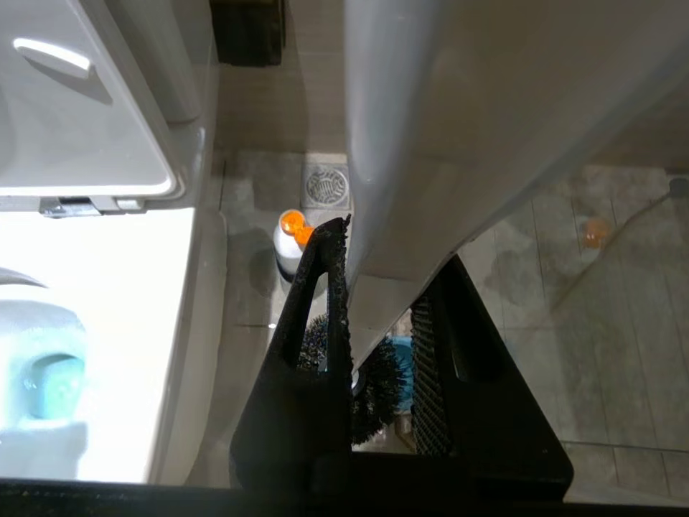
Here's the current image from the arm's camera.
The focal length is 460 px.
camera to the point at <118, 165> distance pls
Approximately 37.5 cm.
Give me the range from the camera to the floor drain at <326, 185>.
Approximately 92.3 cm.
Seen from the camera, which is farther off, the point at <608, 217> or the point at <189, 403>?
The point at <608, 217>.
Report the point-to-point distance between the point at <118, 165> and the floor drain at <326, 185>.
Approximately 57.2 cm.
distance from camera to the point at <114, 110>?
Approximately 32.2 cm.
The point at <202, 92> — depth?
Approximately 44.3 cm.
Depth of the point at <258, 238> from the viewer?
Approximately 87.9 cm.
